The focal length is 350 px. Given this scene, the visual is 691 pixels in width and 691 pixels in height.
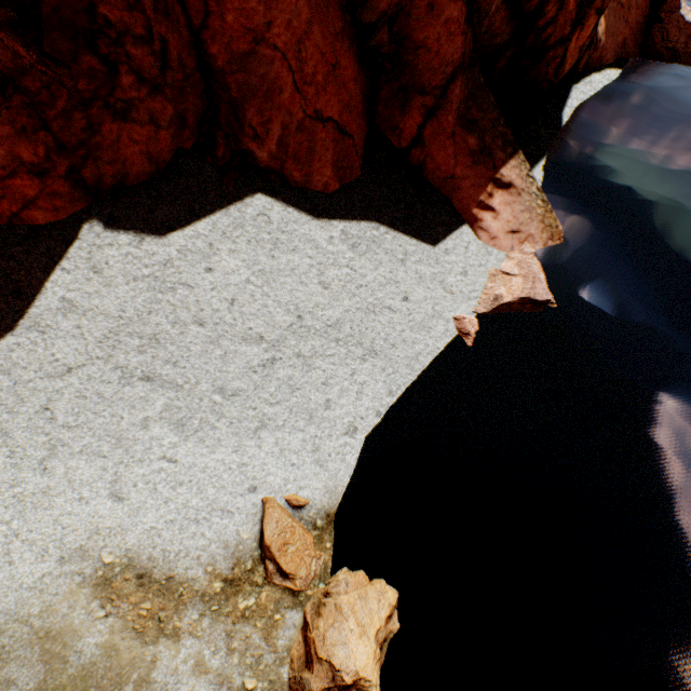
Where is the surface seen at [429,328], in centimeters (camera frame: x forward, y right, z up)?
(948, 230, 46)

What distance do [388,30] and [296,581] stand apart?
14.0m

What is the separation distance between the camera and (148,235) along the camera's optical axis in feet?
25.0

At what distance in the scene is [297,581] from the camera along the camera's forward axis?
630cm

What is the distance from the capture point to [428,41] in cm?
1007

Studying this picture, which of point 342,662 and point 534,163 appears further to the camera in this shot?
point 534,163

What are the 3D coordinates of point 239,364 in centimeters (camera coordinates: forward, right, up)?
(750, -231, -41)

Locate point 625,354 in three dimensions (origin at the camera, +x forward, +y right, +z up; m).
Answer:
(9.93, 8.05, -0.26)

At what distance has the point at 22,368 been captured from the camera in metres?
6.54

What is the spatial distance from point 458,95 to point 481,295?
248 inches

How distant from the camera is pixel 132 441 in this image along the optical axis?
6.48m

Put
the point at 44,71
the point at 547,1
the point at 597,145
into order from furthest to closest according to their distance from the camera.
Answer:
the point at 597,145, the point at 547,1, the point at 44,71

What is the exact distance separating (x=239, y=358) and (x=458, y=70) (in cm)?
1076

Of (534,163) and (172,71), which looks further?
(534,163)

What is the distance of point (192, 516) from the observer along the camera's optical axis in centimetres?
627

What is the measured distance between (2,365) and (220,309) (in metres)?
4.05

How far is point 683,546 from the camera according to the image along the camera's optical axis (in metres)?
7.51

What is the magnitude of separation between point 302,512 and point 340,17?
12646mm

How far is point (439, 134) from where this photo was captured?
1078cm

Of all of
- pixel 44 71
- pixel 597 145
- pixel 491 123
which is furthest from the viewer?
pixel 597 145

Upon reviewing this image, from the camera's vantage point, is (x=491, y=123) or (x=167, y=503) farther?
(x=491, y=123)

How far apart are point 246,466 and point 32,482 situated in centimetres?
352

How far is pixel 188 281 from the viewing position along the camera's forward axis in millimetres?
7613
